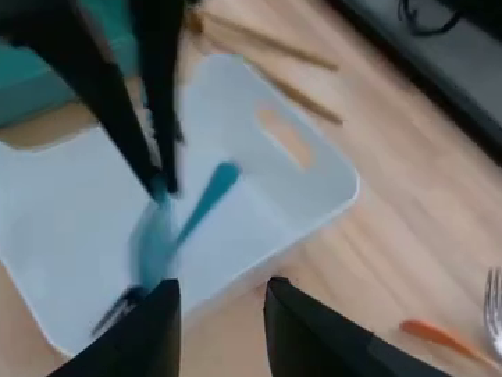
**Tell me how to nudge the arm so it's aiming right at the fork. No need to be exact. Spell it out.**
twenty-one centimetres right / twelve centimetres down

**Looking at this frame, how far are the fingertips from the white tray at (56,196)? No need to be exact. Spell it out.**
twenty-four centimetres

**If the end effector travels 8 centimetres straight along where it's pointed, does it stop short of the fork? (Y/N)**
Y

